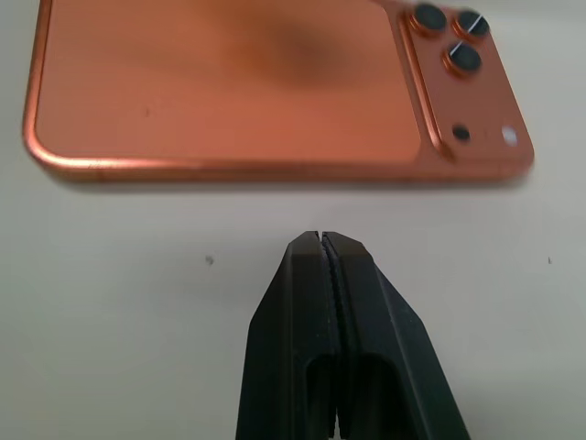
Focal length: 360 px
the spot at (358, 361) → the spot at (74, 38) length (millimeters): 114
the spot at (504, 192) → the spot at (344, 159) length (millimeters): 64
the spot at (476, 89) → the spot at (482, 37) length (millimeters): 26
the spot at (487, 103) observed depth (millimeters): 133
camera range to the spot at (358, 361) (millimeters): 57
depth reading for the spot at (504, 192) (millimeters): 130
